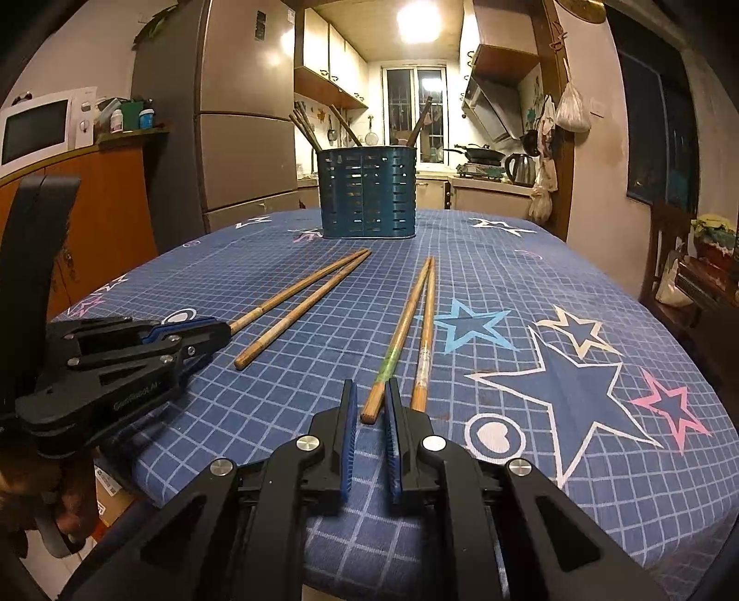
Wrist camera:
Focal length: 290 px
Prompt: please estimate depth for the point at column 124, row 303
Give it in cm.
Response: 25.9 cm

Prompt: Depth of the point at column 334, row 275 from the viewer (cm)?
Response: 28.9 cm

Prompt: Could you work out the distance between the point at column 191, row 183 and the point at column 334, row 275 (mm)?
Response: 831 mm

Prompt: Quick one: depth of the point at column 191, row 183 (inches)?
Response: 29.6 in

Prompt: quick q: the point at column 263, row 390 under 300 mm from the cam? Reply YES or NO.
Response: YES

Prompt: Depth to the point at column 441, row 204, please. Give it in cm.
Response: 271.5 cm

